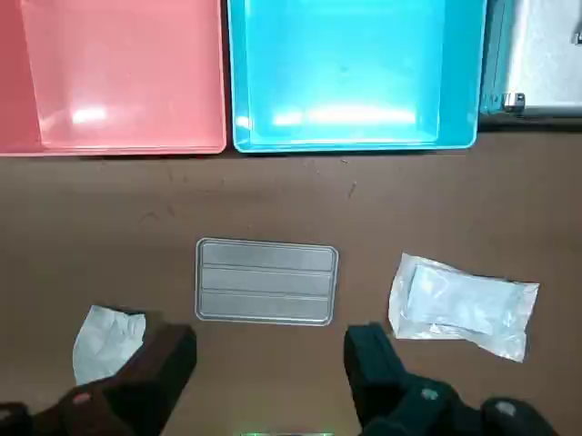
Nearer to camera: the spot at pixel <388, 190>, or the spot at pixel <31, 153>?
The spot at pixel <31, 153>
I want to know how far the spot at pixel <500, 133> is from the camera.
~22.0 inches
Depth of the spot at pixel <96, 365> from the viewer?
~22.7 inches
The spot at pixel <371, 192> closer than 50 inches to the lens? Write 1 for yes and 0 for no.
1
